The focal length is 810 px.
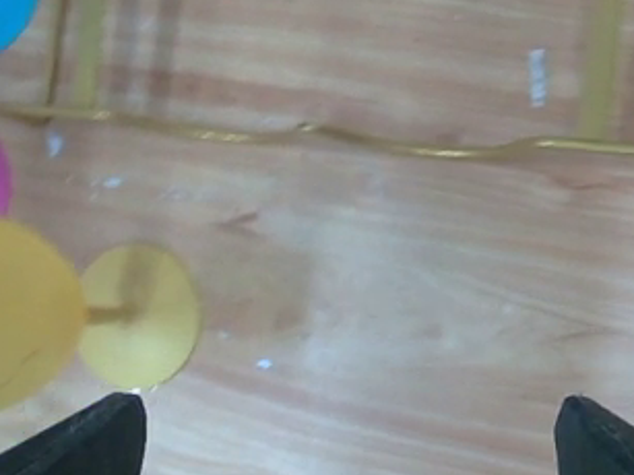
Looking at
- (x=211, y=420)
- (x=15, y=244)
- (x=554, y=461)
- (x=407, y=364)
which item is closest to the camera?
(x=15, y=244)

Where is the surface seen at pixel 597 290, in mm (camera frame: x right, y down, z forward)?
(125, 23, 349)

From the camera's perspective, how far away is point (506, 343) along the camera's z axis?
0.36m

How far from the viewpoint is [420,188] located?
0.38 metres

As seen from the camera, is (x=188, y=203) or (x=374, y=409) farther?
(x=188, y=203)

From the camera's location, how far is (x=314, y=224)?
0.39 m

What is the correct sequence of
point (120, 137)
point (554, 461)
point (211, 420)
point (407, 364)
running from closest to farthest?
point (554, 461)
point (407, 364)
point (211, 420)
point (120, 137)

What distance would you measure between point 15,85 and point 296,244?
0.18 metres

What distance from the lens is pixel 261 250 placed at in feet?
1.32

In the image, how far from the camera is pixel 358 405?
37.9cm

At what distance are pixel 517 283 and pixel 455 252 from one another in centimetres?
3.2

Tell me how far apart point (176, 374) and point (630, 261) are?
0.746 ft

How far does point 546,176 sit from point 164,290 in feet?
0.65

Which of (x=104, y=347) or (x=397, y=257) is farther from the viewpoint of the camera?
(x=104, y=347)

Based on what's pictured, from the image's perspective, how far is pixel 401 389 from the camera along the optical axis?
373mm

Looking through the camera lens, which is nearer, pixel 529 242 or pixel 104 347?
pixel 529 242

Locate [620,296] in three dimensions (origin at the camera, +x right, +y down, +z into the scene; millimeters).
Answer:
(134, 26, 345)

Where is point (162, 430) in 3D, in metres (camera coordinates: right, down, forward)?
(-0.079, 0.099, 0.410)

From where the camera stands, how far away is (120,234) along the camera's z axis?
42.8cm

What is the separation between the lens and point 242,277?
404 mm

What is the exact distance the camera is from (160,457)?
409mm

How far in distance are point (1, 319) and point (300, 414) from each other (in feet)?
0.53

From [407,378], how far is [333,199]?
0.306 ft
